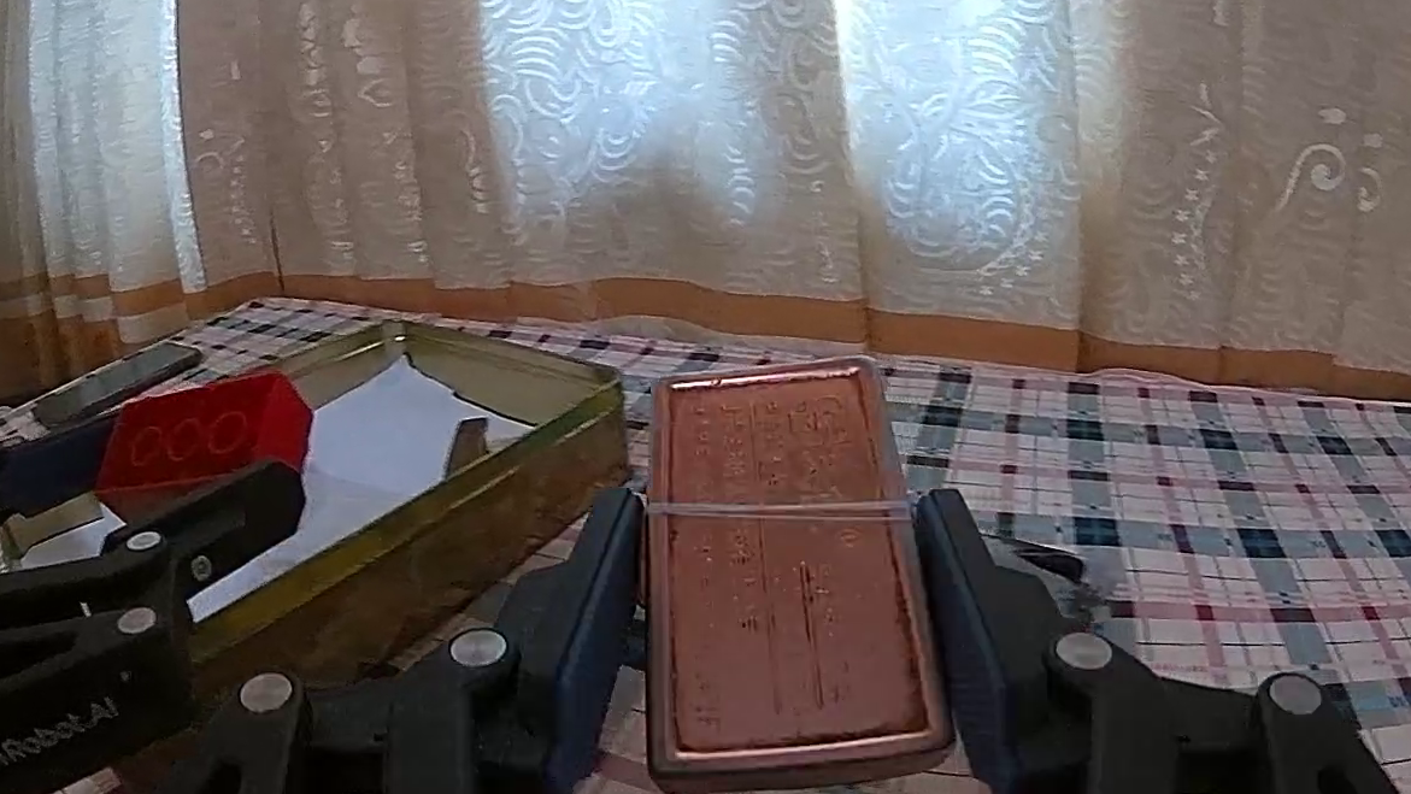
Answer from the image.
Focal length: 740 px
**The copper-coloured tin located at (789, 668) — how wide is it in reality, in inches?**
1.6 in

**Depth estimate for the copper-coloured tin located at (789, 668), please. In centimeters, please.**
9.3 cm

